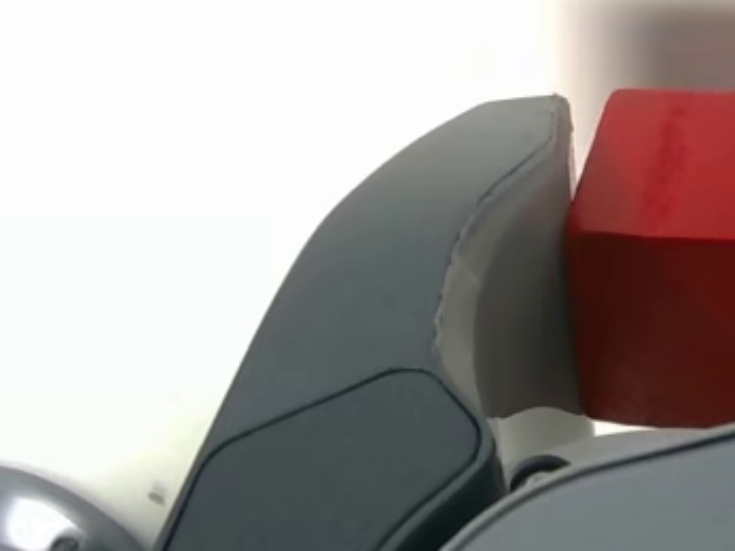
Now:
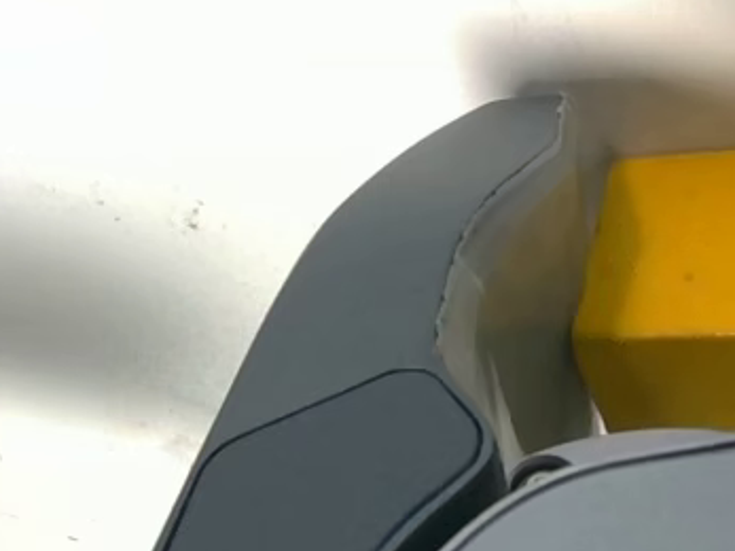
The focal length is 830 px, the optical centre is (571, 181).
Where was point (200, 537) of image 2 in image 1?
on the gripper
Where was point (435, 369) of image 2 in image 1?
on the gripper
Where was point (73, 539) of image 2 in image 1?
out of view
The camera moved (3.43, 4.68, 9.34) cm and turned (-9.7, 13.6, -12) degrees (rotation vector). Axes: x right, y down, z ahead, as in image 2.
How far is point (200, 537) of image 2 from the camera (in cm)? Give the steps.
Match in image 1: it moves with the camera, so can't triangulate
Depth by eye ≈ 6.5 cm
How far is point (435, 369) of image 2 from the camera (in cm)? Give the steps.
Match in image 1: it moves with the camera, so can't triangulate
Depth by eye ≈ 7.6 cm
